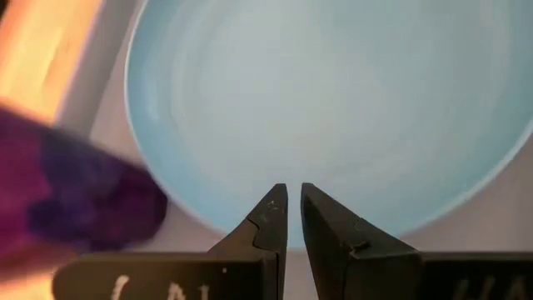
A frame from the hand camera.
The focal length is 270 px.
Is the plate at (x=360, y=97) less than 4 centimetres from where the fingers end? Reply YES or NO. NO
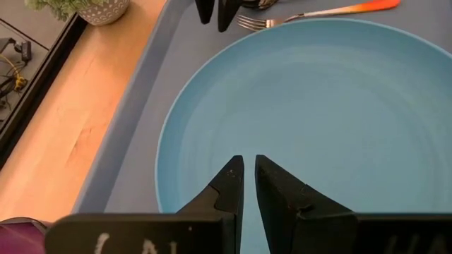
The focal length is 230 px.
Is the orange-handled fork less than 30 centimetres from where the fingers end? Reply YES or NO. YES
